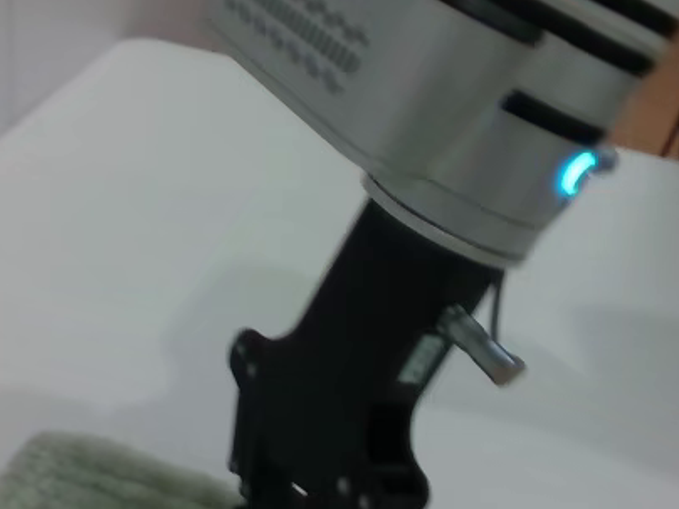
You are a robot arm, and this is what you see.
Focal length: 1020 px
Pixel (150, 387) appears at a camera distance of 44.2 centimetres.
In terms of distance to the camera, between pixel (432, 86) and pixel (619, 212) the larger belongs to pixel (619, 212).
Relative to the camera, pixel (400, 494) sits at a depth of 31.5 centimetres.
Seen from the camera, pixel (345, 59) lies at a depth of 25.4 centimetres.
